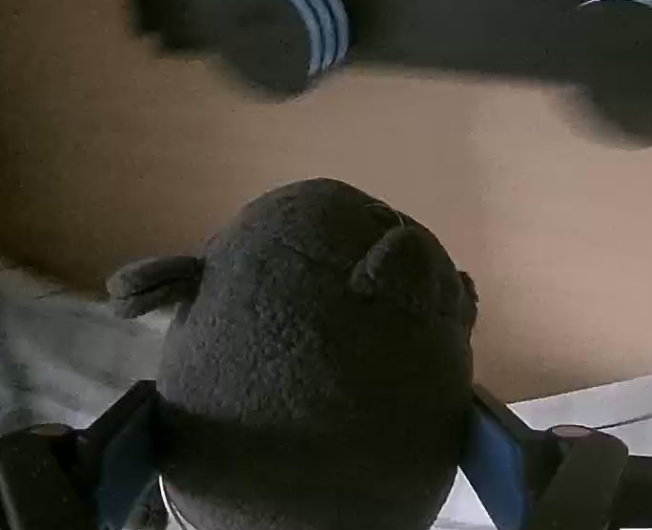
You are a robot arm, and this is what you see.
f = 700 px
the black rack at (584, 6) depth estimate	9.6 inches
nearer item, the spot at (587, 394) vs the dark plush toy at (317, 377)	the dark plush toy at (317, 377)
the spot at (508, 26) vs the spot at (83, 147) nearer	the spot at (508, 26)
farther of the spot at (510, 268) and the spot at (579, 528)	the spot at (510, 268)
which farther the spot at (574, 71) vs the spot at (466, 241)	the spot at (466, 241)
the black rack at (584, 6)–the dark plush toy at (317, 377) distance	8.0 inches
